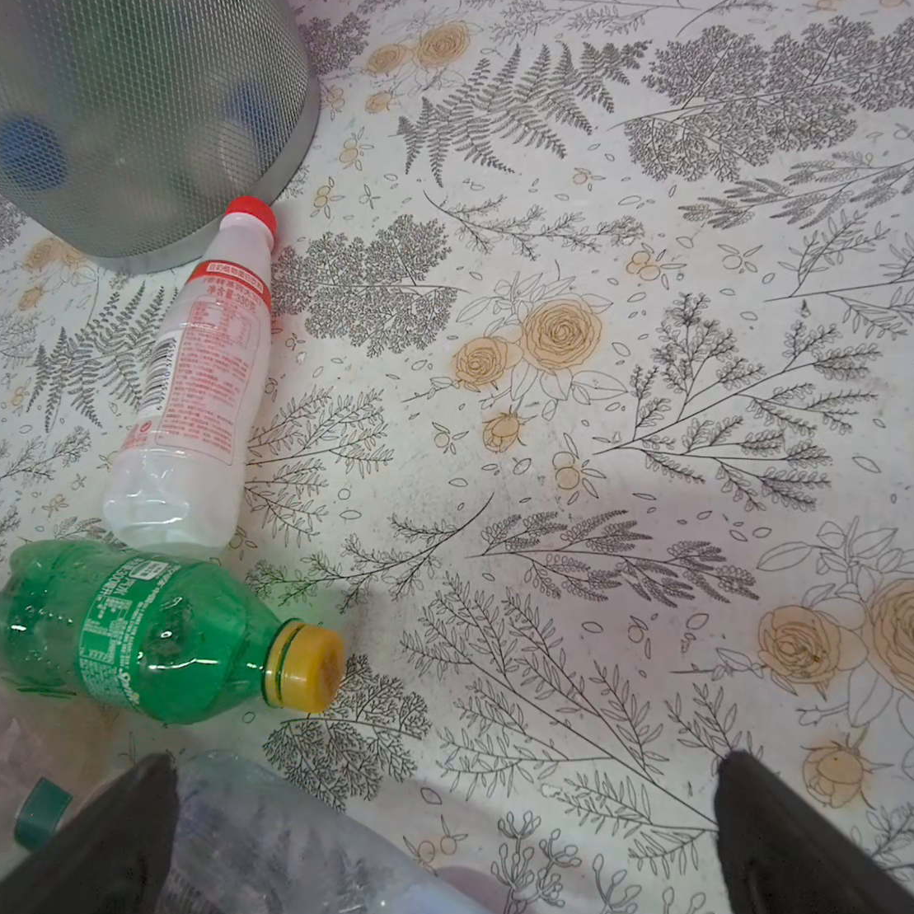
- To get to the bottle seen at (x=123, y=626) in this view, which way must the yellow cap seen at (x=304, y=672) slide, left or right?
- Left
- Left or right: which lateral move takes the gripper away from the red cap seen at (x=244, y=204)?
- Right
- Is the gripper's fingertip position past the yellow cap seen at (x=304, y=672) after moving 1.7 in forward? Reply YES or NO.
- NO
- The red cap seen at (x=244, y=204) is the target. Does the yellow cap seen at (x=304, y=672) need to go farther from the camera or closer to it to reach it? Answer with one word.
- Farther
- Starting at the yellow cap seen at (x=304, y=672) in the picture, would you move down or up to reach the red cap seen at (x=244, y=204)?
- Up
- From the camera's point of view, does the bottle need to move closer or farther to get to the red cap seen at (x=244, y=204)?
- Farther
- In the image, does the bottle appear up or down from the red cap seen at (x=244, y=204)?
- Down
